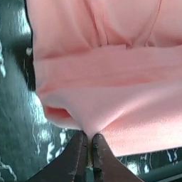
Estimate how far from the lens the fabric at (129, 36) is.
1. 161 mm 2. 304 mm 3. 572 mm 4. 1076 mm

2.

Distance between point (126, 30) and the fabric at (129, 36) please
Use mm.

7 mm

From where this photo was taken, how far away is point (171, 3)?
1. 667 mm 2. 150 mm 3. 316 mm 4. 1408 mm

3.

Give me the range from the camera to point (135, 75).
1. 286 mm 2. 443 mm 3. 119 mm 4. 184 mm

1.

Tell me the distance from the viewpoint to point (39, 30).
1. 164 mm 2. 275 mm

2.

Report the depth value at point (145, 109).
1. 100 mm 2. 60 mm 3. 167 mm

3.

